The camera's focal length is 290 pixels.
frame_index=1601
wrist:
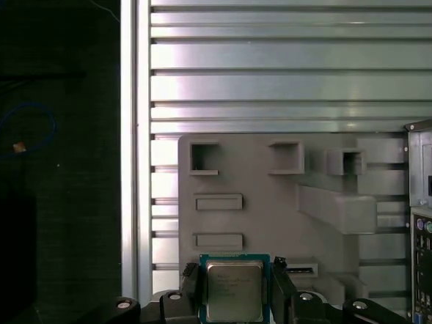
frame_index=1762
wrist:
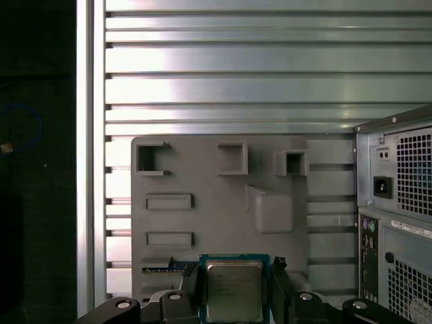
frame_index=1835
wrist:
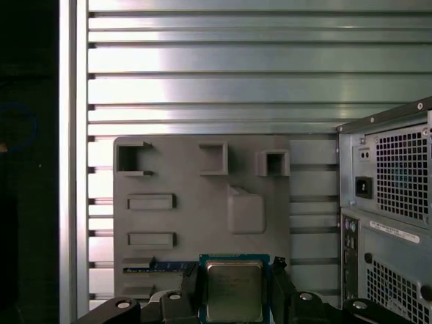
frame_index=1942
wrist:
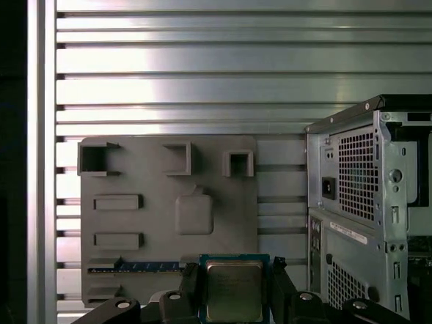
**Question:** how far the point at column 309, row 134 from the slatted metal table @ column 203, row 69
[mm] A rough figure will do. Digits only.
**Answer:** 157

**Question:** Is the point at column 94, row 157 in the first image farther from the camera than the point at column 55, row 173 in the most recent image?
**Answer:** yep

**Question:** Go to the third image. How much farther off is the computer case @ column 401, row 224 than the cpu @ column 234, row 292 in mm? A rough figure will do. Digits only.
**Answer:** 102

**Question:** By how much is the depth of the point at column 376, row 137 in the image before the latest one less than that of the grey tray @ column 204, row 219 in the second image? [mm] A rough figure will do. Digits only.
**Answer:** 57

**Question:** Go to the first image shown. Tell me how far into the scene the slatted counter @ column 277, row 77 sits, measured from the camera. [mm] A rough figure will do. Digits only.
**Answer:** 361

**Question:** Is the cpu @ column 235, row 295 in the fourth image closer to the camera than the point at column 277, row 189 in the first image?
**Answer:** yep

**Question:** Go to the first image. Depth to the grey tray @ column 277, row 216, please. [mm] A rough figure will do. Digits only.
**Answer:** 351

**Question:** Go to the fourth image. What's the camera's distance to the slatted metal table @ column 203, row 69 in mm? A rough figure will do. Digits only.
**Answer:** 371

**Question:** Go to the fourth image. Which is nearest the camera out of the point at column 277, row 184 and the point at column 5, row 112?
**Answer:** point at column 277, row 184

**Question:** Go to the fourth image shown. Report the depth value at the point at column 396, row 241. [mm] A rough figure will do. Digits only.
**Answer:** 197

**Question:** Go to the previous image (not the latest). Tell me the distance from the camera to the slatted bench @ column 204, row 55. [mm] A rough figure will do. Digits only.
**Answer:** 372

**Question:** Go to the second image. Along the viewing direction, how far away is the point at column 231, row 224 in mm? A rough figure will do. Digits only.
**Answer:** 361

